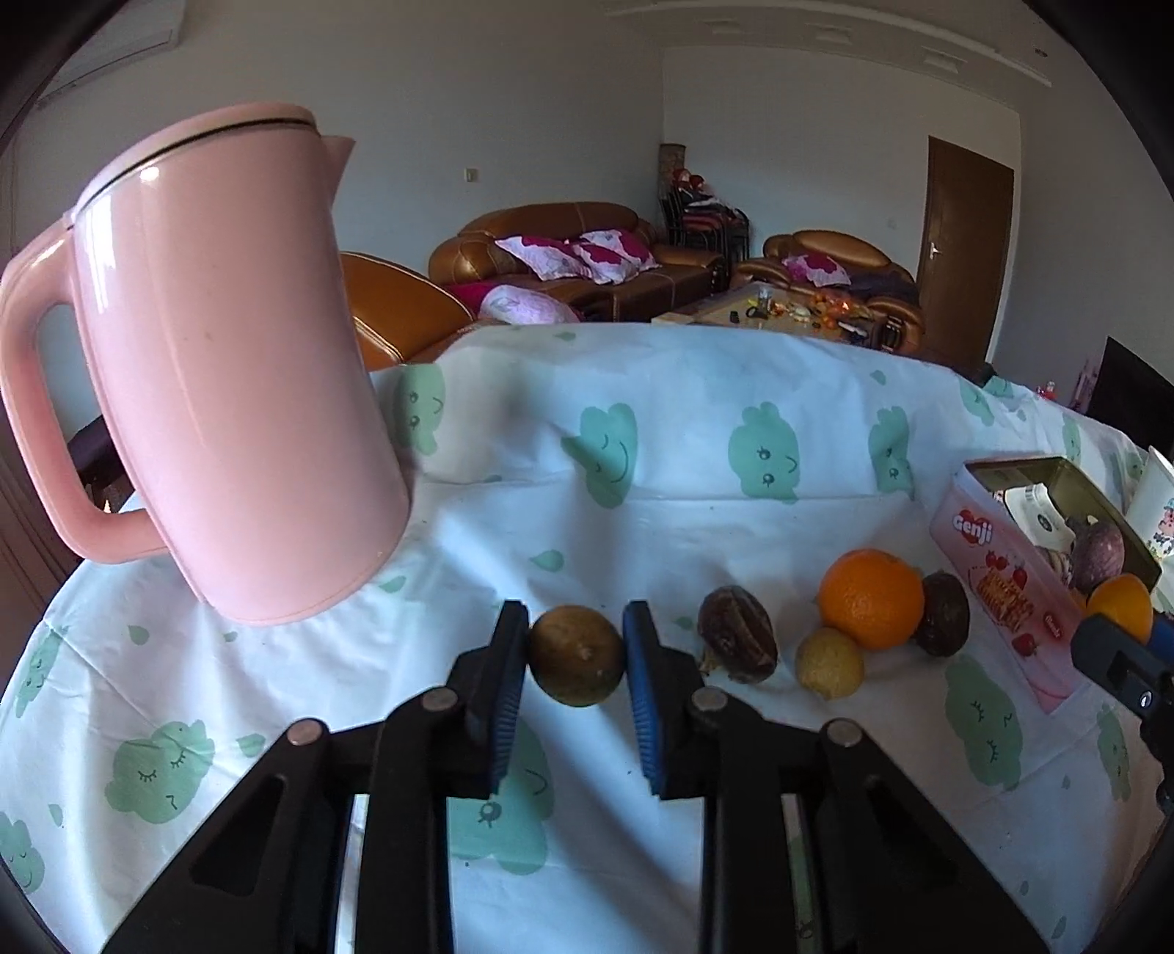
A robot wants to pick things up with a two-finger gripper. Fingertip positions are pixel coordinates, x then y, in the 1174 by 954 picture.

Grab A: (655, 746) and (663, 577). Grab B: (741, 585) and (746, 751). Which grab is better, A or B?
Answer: B

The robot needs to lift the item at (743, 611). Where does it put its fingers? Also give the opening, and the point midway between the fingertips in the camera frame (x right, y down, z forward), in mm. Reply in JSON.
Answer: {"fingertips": [[663, 664], [782, 652]], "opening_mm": 47, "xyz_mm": [55, 57, 150]}

